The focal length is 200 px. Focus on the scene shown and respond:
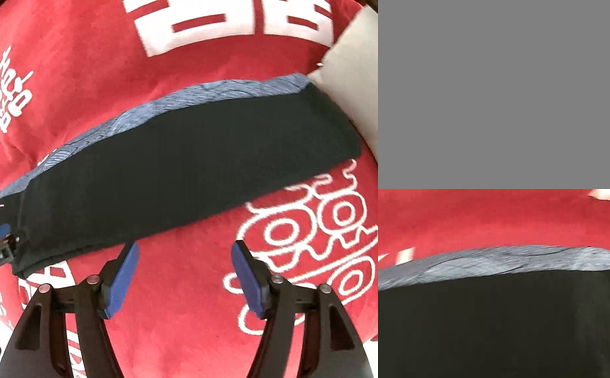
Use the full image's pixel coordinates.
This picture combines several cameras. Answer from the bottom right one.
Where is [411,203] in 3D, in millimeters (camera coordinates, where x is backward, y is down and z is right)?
(-187, -87, -77)

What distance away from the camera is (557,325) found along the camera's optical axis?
17.5 centimetres

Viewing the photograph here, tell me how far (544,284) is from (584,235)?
134 mm

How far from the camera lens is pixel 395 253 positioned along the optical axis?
0.21 m

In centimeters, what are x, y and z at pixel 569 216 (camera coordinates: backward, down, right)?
(-25.4, -9.4, 10.5)

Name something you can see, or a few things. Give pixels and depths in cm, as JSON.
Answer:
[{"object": "red blanket", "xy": [405, 211], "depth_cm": 19.2}, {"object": "blue-grey patterned strip", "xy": [471, 265], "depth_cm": 20.5}, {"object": "black pants", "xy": [438, 343], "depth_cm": 15.2}]

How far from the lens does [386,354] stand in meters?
0.14

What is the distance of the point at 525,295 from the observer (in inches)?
7.36

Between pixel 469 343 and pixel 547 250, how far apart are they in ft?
0.49

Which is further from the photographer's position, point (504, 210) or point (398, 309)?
point (504, 210)

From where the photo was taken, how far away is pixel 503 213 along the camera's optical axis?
0.23 metres

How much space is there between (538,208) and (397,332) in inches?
8.26

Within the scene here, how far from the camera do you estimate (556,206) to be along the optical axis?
0.775 feet

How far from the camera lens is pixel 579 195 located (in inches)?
8.85

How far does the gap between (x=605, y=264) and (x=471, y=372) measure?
216 millimetres

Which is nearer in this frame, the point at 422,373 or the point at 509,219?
the point at 422,373

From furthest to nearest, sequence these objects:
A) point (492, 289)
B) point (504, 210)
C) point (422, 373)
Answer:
1. point (504, 210)
2. point (492, 289)
3. point (422, 373)

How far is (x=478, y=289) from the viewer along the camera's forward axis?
186 mm
